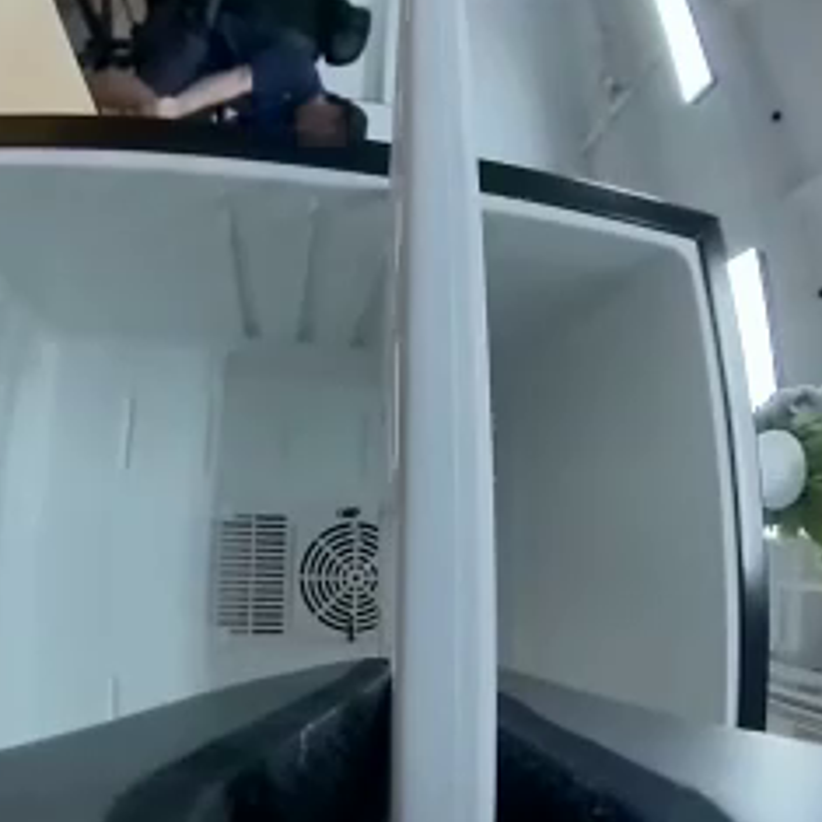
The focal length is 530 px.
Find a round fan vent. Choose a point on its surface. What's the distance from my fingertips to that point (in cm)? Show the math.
Where the fingertips would meet: at (434, 652), depth ~ 11.0 cm
Round fan vent: at (341, 557), depth ~ 37.9 cm
Forward = object depth - fingertip depth = 37.9 - 11.0 = 26.9 cm
Right of the fingertips ~ -5.0 cm
Down from the fingertips ~ 5.6 cm
Straight-line distance = sqrt(forward**2 + right**2 + down**2) = sqrt(26.9**2 + (-5.0)**2 + 5.6**2) = 27.9 cm
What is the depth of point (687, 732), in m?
0.068
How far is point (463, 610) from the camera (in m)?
0.079
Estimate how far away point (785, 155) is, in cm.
232.0
